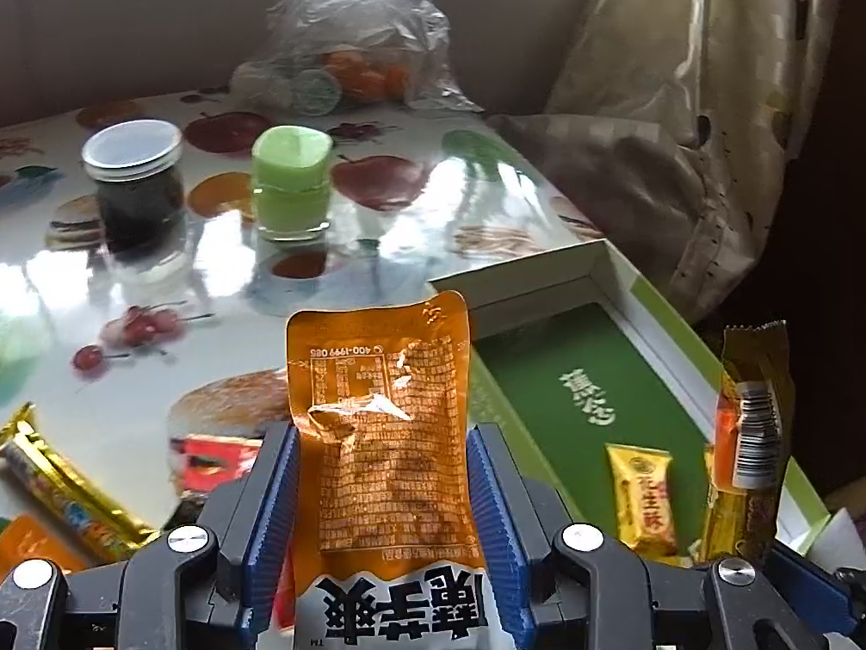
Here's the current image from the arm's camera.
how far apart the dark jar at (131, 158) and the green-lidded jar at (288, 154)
10.4 centimeters.

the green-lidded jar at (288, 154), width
5.0 centimeters.

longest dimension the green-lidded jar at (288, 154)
7.8 centimeters.

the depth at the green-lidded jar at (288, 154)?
32.1 centimeters.

